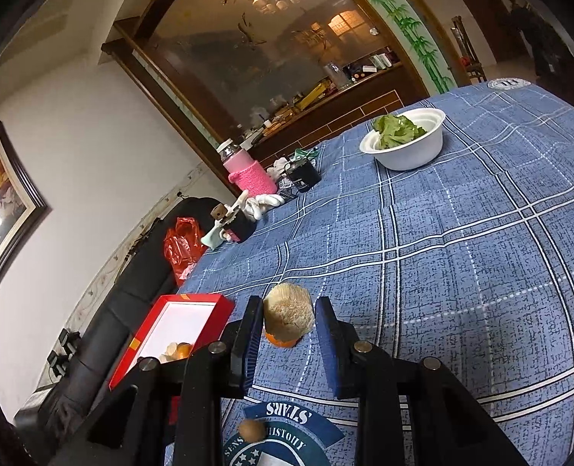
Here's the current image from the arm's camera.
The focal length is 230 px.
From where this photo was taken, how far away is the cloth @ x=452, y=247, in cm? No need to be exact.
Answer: Roughly 17 centimetres from the viewpoint.
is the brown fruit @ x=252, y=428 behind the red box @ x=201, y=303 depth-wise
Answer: Nope
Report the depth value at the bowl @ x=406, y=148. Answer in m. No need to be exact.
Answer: 0.26 metres, roughly.
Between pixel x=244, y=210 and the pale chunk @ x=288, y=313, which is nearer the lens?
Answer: The pale chunk @ x=288, y=313 is closer to the camera.
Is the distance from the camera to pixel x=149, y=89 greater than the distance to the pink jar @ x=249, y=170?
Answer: Yep
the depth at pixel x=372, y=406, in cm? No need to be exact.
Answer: 5 centimetres, roughly.
